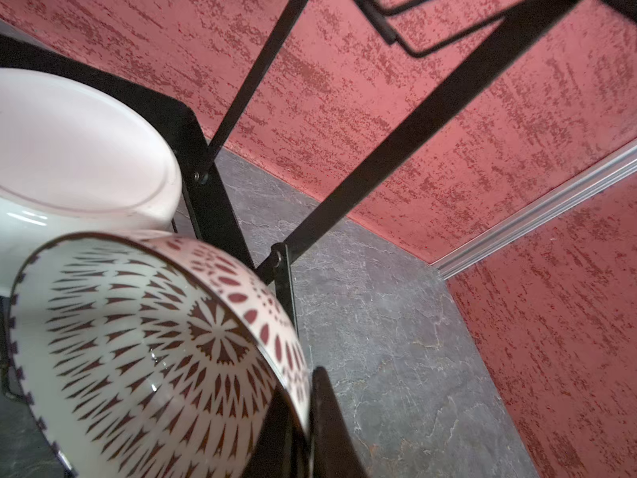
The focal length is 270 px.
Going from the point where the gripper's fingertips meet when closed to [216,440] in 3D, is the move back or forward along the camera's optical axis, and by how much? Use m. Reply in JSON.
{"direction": "forward", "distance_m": 0.025}

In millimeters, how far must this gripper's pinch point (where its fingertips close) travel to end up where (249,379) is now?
38

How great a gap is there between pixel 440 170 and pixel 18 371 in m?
0.504

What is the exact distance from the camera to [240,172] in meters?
0.327

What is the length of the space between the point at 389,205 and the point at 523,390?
38.8 cm

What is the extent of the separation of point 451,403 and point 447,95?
39.2 cm

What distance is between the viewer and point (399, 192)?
0.483 m

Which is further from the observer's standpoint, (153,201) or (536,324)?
(536,324)

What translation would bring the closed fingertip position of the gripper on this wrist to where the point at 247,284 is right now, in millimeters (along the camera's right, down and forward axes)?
(-12, -36, -18)

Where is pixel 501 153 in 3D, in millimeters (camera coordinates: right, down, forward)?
(294, -130, 455)

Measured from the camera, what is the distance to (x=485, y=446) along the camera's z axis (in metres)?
0.368

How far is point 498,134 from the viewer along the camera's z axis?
42.4 centimetres

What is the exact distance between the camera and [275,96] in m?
0.327

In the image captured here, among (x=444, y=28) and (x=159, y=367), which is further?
(x=444, y=28)

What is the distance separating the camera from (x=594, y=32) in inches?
13.31

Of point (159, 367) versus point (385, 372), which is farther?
point (385, 372)

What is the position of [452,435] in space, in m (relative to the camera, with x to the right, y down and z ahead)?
(0.155, 0.215, 0.333)

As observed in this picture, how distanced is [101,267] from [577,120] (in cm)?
60.8

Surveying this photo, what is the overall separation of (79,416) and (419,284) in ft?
1.617

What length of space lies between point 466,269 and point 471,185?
0.226m

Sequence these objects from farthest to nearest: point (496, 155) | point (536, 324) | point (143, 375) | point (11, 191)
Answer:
1. point (536, 324)
2. point (496, 155)
3. point (143, 375)
4. point (11, 191)

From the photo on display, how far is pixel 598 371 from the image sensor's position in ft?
1.504

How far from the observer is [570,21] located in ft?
1.060

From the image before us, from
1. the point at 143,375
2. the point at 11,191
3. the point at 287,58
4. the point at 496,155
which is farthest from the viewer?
the point at 496,155

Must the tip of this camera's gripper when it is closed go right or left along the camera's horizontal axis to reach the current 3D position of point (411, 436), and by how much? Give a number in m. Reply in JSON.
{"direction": "right", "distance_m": 0.102}

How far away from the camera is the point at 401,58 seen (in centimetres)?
31.9

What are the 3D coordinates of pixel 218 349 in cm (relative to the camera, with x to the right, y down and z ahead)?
(-4.8, 4.9, 12.7)
